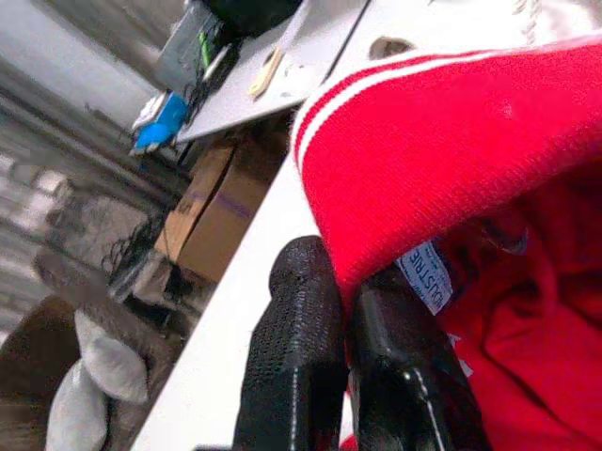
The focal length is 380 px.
1. Find the distance between the spot at pixel (87,327) and the camera.
The camera is 109.6 centimeters from the spot at pixel (87,327).
2. Which object lies further away from the lens, the spot at pixel (501,32) or the spot at pixel (315,96)?
The spot at pixel (501,32), I'd say.
3. Is the spot at pixel (293,71) farther from the camera than the spot at pixel (338,146), or is it the other way around?
My answer is the spot at pixel (293,71).
4. Checking: how far is the spot at pixel (469,194) from my camera right now?
Its depth is about 6.0 centimeters.
